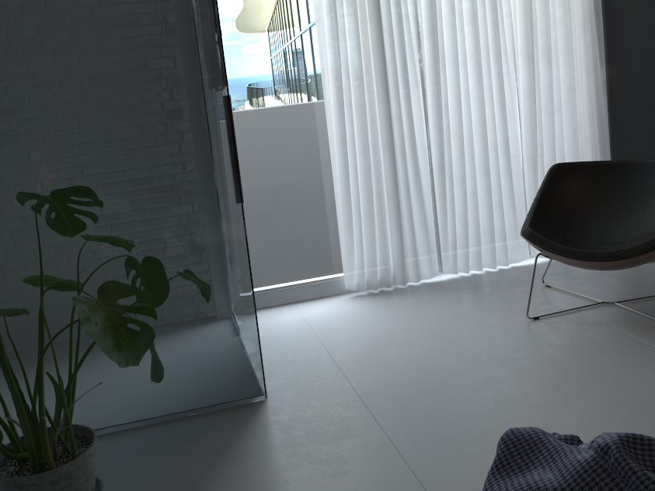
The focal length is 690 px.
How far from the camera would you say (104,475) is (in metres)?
2.50

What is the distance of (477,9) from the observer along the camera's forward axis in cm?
396

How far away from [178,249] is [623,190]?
2404mm

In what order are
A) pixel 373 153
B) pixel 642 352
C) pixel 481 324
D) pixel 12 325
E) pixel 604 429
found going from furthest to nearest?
pixel 373 153, pixel 481 324, pixel 642 352, pixel 12 325, pixel 604 429

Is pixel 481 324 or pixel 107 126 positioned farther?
pixel 481 324

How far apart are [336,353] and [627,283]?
5.62 feet

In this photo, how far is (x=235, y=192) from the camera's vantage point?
2.74 m

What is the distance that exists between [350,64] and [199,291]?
1806 mm

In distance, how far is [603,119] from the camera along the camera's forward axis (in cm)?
435

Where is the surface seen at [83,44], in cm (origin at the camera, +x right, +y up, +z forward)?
(-91, 75, 248)

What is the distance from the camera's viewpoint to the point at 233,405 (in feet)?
9.55

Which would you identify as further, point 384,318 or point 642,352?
point 384,318

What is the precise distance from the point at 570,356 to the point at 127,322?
2.03m

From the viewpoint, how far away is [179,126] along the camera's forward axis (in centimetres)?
263

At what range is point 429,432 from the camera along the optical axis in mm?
2548

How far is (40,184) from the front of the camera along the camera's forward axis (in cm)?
255

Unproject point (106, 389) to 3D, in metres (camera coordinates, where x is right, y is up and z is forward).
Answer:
(-0.87, -0.57, 2.77)

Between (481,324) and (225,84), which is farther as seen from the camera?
(481,324)

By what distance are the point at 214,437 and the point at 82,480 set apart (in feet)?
2.15

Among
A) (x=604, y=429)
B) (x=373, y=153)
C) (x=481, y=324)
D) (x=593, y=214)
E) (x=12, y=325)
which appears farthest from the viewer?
(x=373, y=153)

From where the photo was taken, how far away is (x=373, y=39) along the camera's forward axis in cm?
392

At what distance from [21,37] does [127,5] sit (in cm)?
40

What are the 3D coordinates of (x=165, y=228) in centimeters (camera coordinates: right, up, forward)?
(-64, 7, 270)
